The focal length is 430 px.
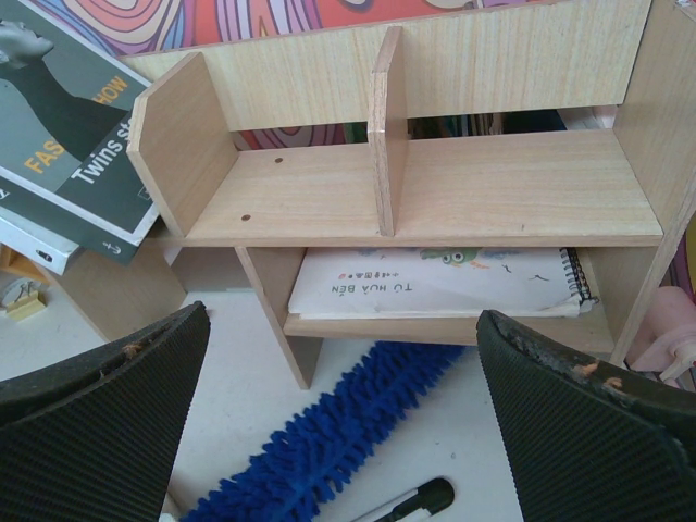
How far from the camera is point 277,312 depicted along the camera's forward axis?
0.44m

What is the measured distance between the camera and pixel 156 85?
34.4 cm

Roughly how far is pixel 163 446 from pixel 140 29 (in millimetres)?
719

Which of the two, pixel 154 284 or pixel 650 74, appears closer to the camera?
pixel 650 74

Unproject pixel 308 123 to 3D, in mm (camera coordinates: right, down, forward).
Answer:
(-38, -142, 427)

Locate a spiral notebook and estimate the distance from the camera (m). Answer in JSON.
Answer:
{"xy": [435, 285], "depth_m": 0.433}

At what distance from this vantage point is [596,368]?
9.1cm

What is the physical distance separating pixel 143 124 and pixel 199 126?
7.9cm

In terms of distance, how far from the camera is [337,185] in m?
0.40

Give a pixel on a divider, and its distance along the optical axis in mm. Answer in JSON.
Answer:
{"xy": [383, 131], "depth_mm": 272}

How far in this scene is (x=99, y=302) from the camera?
52.6cm

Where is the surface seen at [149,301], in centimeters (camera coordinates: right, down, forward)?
(-28.3, 5.2, 61.6)

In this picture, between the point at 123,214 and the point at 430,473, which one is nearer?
the point at 123,214

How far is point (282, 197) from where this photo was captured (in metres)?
0.40

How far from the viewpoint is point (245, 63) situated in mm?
396

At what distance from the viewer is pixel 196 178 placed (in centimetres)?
39.2

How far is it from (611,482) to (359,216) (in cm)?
29.3

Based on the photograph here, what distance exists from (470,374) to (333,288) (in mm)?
200

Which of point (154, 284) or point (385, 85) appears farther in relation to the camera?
point (154, 284)
